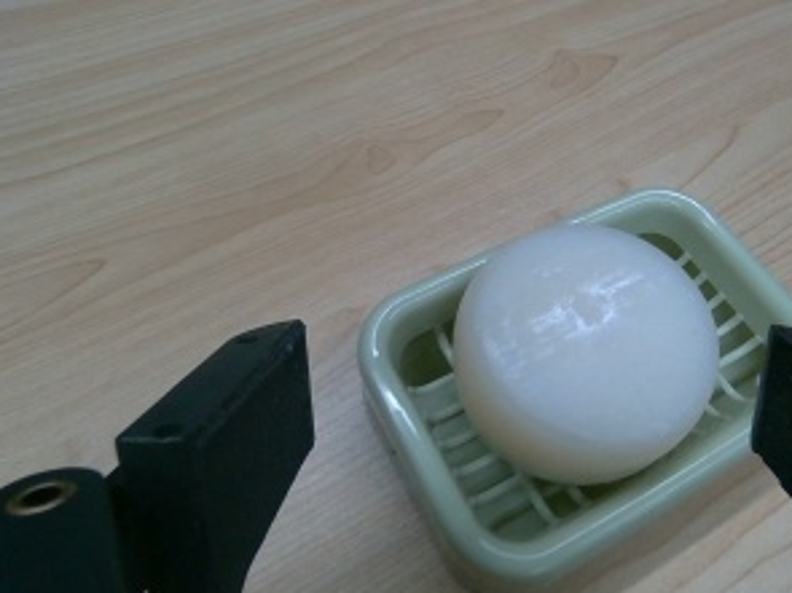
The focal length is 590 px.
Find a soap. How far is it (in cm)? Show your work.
Position in the image: (583, 352)
Edge pixels: (474, 419), (693, 283)
Size in the image = √((693 − 474)² + (419 − 283)²) = 258 px
Physical size ≈ 6.4 cm
Depth = focal length × physical size ÷ size in the image = 590 × 6.4 ÷ 258 = 14.6 cm
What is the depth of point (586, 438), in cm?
13.1
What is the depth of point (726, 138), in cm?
24.9
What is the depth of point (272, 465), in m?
0.081
